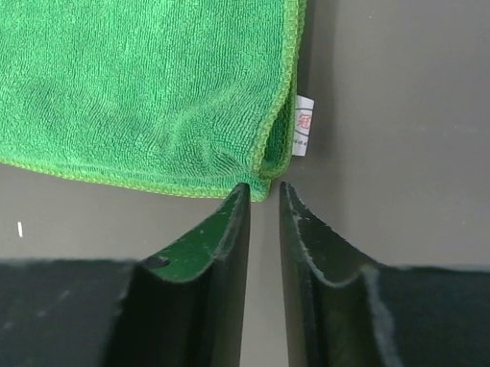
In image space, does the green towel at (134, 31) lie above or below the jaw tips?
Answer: The green towel at (134, 31) appears above the jaw tips in the picture.
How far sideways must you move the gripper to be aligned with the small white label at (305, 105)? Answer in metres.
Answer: Should be 0.017 metres right.
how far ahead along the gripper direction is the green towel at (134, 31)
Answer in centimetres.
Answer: About 7.2 centimetres.
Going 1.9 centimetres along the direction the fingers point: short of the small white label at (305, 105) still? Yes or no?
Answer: Yes.
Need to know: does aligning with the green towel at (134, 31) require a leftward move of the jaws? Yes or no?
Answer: Yes.
